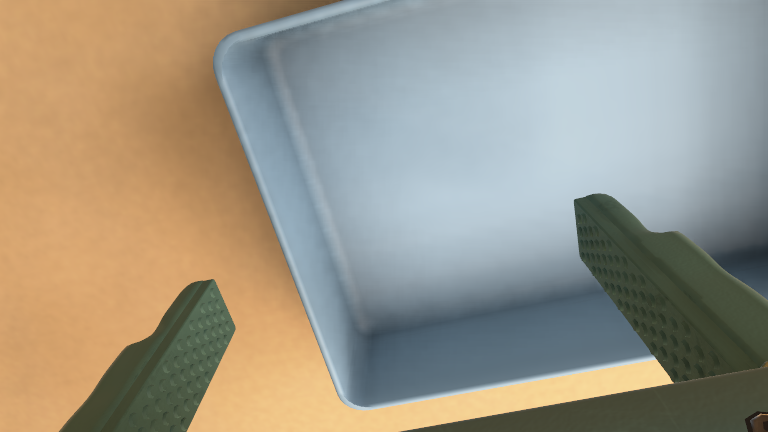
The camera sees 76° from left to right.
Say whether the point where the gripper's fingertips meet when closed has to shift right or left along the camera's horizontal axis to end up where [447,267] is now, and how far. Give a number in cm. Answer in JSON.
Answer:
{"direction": "right", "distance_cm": 2.5}

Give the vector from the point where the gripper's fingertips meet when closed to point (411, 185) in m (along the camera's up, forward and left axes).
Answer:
(0.028, 0.047, -0.008)

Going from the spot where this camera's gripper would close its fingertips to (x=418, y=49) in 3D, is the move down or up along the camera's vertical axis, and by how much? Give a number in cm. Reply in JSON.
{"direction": "up", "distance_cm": 7.6}

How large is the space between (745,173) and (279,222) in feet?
0.593

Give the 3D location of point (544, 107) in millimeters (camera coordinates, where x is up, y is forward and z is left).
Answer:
(41, 185, -61)

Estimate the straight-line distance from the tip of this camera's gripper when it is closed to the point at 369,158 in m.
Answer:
0.059

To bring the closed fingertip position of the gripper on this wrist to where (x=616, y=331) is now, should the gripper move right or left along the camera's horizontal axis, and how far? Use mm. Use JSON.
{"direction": "right", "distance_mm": 86}

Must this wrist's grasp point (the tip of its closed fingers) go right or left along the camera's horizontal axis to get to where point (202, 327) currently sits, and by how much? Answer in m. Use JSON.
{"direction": "left", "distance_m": 0.055}

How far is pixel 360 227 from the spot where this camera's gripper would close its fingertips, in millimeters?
58

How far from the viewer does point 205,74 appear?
7.52 inches

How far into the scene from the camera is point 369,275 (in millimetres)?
217

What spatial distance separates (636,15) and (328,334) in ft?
0.516

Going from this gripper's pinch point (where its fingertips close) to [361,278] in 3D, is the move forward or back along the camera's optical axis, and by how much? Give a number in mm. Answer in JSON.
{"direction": "forward", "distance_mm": 65}

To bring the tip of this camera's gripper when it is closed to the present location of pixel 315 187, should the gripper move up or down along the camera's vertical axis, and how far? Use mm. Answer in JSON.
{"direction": "up", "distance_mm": 28}

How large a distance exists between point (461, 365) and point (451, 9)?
0.435ft

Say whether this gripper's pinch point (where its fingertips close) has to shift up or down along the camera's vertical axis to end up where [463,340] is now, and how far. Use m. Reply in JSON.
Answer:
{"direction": "down", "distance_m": 0.036}

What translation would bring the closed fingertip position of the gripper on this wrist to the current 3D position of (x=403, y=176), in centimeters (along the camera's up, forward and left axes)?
(3.2, 4.6, -0.5)

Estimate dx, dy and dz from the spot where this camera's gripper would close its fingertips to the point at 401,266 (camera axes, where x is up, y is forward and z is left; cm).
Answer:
(-0.6, 6.2, -0.5)

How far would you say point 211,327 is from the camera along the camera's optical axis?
14.5 centimetres

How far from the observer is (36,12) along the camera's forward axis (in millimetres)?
183
